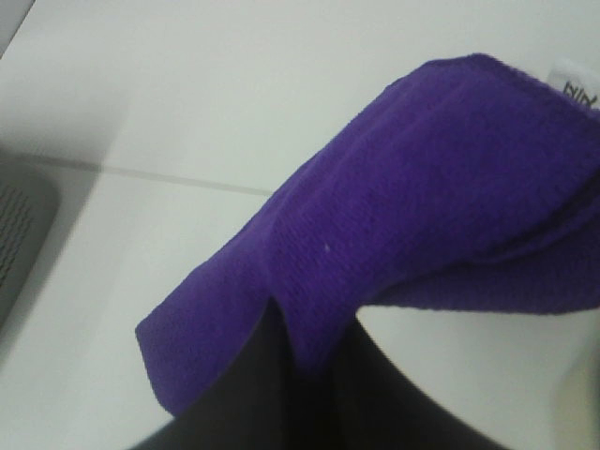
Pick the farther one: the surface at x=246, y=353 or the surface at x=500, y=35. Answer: the surface at x=500, y=35
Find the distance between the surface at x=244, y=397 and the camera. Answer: about 7.4 centimeters
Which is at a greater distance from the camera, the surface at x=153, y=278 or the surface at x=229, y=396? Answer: the surface at x=153, y=278
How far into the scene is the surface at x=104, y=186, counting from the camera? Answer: about 50.6 centimeters
